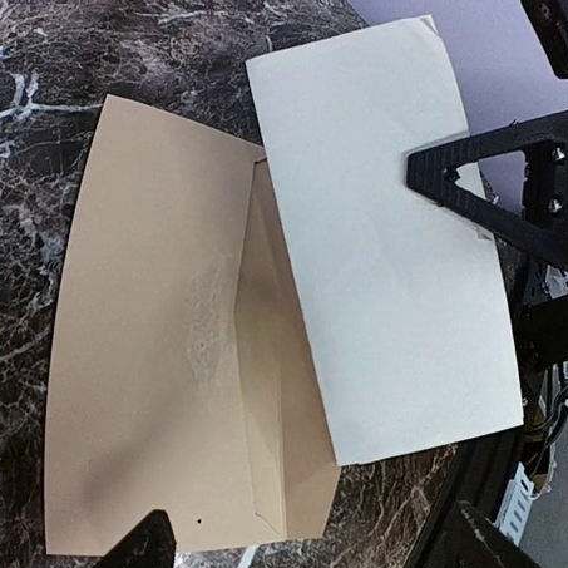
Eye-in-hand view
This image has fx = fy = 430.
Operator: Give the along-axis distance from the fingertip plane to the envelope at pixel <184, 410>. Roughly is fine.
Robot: about 8 cm
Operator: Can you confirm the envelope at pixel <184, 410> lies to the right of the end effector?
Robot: no
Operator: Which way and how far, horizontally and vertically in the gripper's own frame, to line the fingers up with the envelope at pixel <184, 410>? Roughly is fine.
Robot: left 5 cm; down 3 cm
